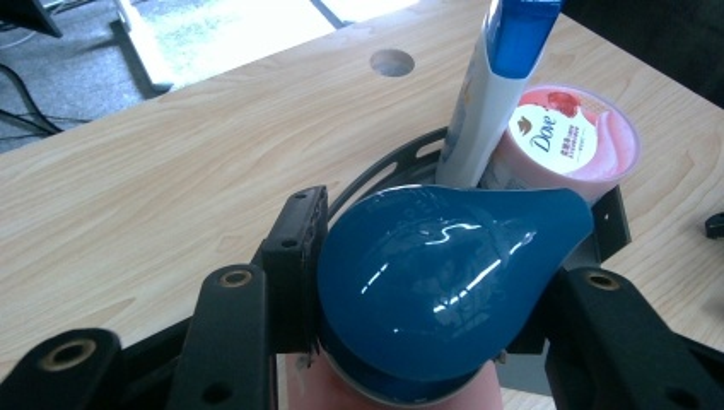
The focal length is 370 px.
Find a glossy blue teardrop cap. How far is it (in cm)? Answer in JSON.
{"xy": [443, 257], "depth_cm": 7.3}
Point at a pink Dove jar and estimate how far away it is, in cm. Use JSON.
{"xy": [569, 147], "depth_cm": 25.4}
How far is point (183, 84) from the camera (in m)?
1.253
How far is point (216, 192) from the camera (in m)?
0.312
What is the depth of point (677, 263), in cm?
28.9
